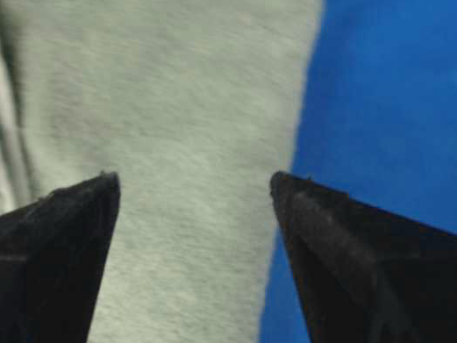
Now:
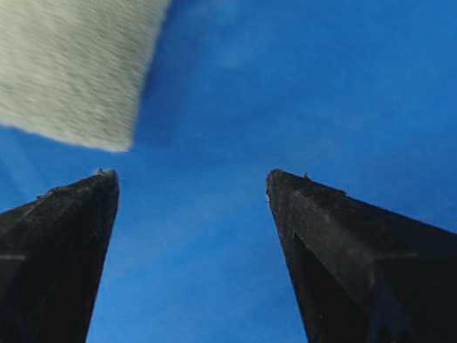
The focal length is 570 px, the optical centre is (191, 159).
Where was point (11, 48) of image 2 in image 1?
[140, 325]
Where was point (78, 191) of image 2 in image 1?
on the gripper
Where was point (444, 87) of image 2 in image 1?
out of view
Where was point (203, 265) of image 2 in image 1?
out of view
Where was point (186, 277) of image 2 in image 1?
out of view
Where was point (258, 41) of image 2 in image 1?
hidden
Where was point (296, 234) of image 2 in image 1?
on the gripper
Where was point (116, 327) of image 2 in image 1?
out of view
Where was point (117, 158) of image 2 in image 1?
out of view
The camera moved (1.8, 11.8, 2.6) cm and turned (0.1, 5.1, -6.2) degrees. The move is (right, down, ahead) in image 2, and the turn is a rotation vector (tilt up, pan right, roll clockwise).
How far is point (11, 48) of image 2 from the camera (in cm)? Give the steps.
Match in image 1: (140, 325)
Lens distortion: small
Without the rotation = (140, 325) rotated by (-0.1, -5.1, 6.2) degrees = (70, 319)
Disparity in y = 319 - 48 = 271 px
Pixels from centre = 319 - 159 = 160 px
Depth = (focal length × move down - pixels from centre × move ahead) / disparity = (570 × 11.8 - 160 × 2.6) / 271 = (6726 - 416) / 271 = 6310 / 271 = 23.3 cm
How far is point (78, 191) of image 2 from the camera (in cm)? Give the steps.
Match in image 1: it moves with the camera, so can't triangulate
Depth by eye ≈ 12.6 cm
